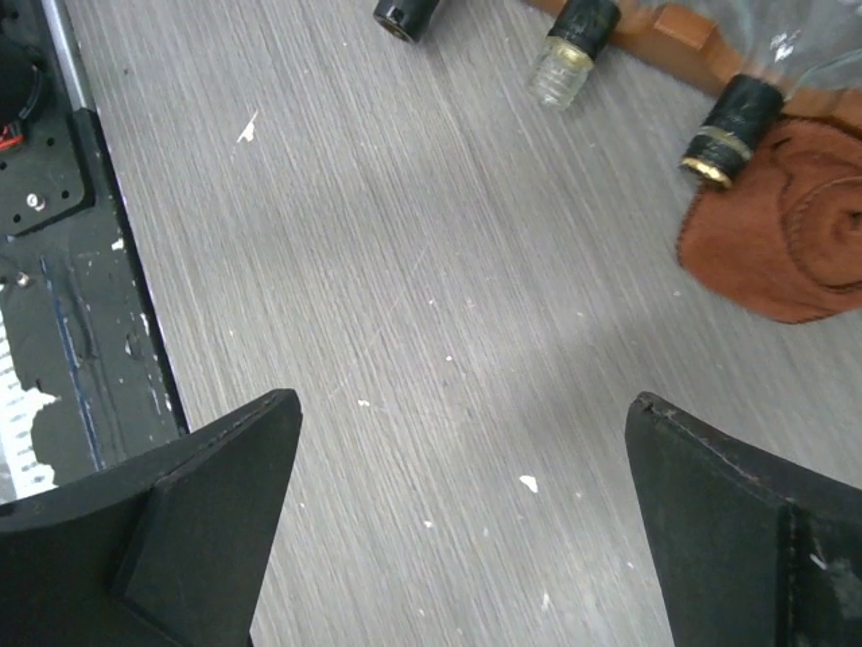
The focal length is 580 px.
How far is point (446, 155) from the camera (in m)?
0.348
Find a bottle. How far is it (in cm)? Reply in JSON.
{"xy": [570, 53], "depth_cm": 29.5}
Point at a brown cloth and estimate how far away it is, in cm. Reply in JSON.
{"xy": [799, 241], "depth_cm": 28.1}
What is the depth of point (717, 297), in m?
0.314
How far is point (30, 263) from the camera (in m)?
0.394
